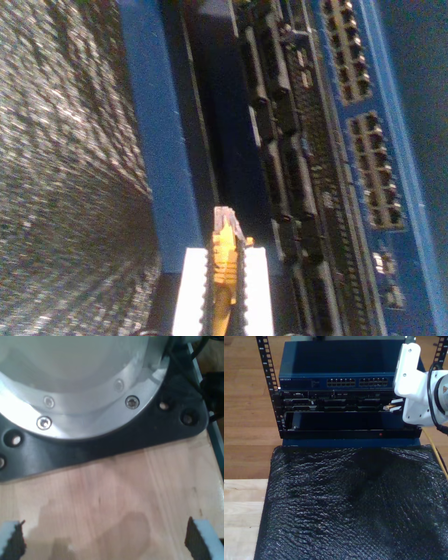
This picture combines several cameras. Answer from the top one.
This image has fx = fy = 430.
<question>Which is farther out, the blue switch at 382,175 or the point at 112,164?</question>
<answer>Comparing how far the blue switch at 382,175 and the point at 112,164 are from the camera, the farther is the point at 112,164.</answer>
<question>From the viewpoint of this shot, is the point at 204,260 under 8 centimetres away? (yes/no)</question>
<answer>No.</answer>
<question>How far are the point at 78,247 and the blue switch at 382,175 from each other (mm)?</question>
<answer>The direct distance between the point at 78,247 and the blue switch at 382,175 works out to 269 millimetres.</answer>
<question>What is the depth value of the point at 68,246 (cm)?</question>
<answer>The distance from the camera to the point at 68,246 is 38.3 centimetres.</answer>
